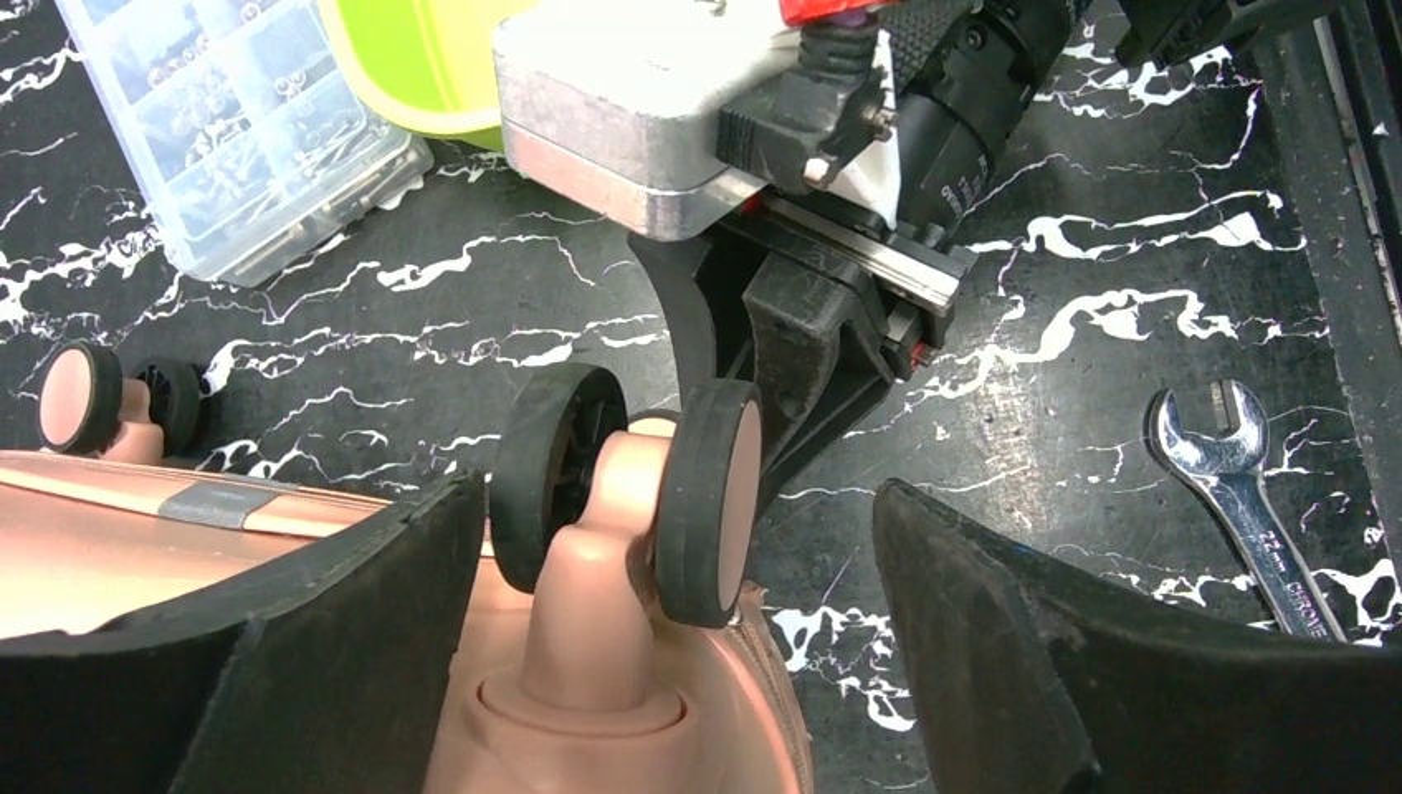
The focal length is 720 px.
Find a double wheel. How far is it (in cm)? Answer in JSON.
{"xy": [571, 409], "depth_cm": 15.4}
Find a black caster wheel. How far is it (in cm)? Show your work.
Position in the image: (167, 376)
Edges: (157, 357), (191, 438)
Apparent span = sqrt((191 - 157)**2 + (438 - 357)**2) = 88 px
Real span ~ 4.6 cm
Distance from the camera = focal length * real span / apparent span = 720 * 4.6 / 88 = 37.6 cm
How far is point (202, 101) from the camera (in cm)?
36.0
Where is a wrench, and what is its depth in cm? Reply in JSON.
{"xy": [1219, 463], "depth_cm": 29.1}
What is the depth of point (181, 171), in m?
0.36
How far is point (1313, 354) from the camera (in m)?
0.30
